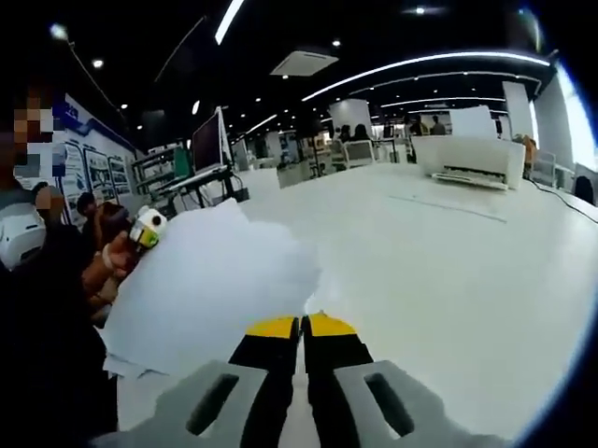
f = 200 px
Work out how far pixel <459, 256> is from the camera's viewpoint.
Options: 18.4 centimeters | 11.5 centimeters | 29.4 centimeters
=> 18.4 centimeters
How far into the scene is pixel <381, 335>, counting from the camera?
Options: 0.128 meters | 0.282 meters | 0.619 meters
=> 0.128 meters
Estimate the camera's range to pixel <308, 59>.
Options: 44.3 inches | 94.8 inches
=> 94.8 inches
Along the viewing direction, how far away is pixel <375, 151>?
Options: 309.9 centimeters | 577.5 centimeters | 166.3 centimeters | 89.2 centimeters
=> 309.9 centimeters
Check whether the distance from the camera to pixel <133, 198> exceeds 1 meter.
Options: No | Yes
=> Yes
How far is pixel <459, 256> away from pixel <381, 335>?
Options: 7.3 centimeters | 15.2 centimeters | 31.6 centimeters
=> 15.2 centimeters
